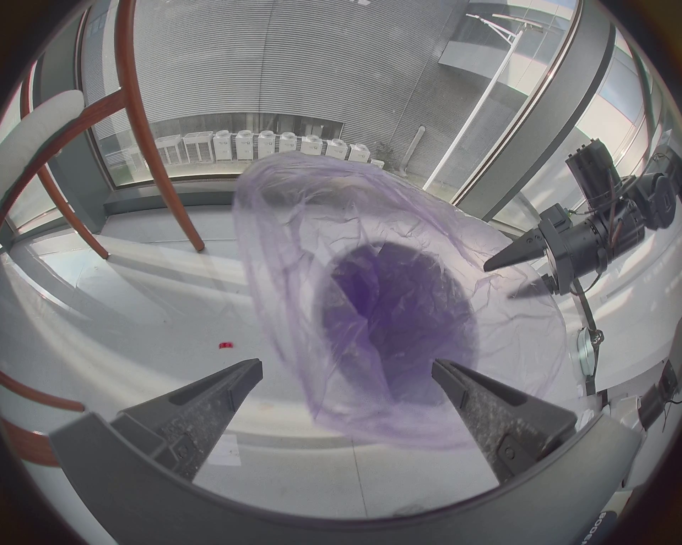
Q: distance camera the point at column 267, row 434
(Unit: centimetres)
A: Maybe 26.1 centimetres.
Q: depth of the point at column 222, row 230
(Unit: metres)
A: Looks like 0.454 metres.
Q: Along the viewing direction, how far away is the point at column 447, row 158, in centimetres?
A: 56.7 centimetres from the camera.
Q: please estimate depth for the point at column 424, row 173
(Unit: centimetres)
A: Its depth is about 62.7 centimetres.
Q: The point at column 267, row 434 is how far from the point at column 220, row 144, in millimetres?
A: roughly 732 millimetres
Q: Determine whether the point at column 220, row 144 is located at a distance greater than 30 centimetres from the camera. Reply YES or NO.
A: YES
